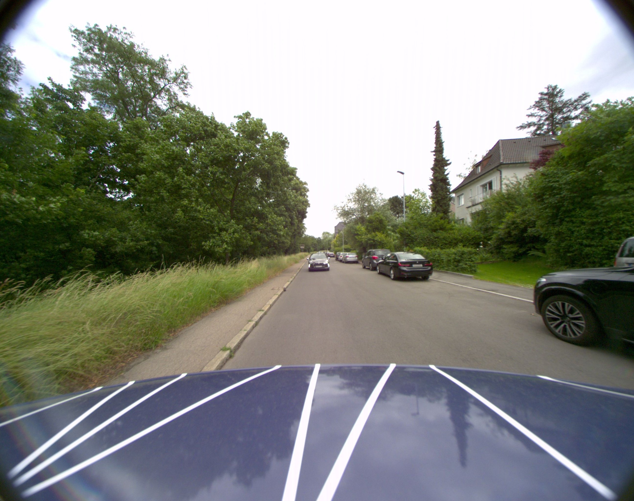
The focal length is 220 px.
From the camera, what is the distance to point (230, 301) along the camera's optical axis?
6.88 metres

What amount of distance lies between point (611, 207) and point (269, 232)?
48.0 ft

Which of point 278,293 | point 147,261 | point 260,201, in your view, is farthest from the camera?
point 260,201

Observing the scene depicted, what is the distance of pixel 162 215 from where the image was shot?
1632 centimetres

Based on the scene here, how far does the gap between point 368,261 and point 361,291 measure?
27.0ft

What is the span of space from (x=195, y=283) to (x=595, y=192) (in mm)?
13795

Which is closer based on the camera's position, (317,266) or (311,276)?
(311,276)

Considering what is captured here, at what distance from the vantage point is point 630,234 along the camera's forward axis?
704cm

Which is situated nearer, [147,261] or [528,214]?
[528,214]

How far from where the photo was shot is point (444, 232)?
1743cm

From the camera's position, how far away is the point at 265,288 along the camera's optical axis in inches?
397

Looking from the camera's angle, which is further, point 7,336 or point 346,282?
point 346,282

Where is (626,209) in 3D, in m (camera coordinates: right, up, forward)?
(9.83, 1.38, 7.11)

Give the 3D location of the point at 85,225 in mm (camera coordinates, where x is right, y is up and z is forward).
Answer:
(-9914, 1173, 9481)

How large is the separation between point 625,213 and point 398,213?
58.4m

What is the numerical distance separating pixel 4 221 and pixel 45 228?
875 millimetres

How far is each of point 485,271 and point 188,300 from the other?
1497 centimetres

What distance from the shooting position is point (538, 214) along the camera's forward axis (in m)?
10.2

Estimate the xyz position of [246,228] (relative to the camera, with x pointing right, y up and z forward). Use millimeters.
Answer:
(-4826, 1638, 14895)

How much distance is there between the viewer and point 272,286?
10.7 metres

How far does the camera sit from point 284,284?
11.1 metres

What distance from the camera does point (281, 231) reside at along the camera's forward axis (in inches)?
572

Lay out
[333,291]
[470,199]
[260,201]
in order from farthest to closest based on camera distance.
[470,199] → [260,201] → [333,291]
